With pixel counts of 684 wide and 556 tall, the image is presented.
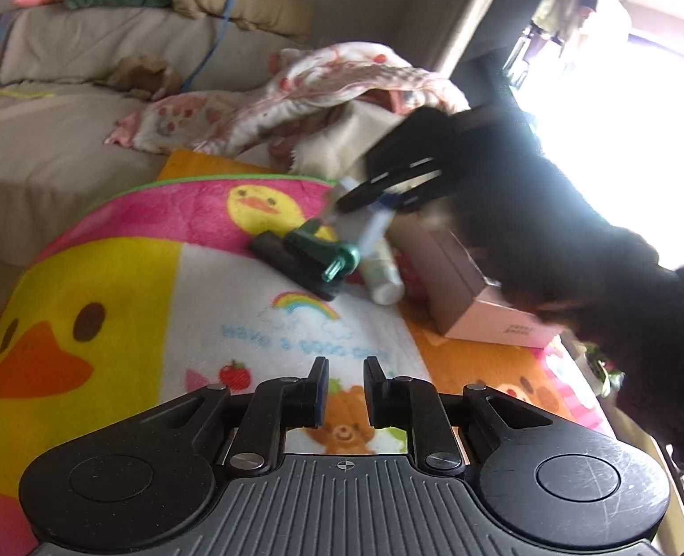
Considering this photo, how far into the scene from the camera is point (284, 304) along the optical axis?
0.782 ft

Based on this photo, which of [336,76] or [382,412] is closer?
[382,412]

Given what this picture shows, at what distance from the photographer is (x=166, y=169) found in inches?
13.35

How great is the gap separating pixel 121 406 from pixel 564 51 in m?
2.162

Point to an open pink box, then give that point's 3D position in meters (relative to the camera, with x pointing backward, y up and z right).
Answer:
(468, 293), at (-0.281, -0.014, 0.113)

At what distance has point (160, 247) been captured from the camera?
22.2cm

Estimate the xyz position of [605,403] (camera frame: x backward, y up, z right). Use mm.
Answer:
(-1373, -720, 1532)

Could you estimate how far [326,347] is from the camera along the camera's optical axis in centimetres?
22.5

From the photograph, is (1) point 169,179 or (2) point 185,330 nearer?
(2) point 185,330

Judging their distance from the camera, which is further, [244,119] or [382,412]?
[244,119]

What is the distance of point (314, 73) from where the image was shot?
18.21 inches

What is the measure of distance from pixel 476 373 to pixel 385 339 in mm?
97

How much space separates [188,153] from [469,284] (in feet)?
1.264

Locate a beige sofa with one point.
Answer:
[55,124]

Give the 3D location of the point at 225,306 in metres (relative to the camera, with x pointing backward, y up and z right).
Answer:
(-0.210, -0.019, -0.077)

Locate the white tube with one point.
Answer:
(375, 226)

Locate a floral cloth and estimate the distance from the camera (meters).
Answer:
(299,102), 0.450 meters

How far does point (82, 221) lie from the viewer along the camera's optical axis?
0.776 feet

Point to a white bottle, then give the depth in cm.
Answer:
(382, 275), 28.7 cm

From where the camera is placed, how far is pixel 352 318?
267 millimetres

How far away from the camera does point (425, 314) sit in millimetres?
315

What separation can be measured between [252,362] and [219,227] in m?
0.140
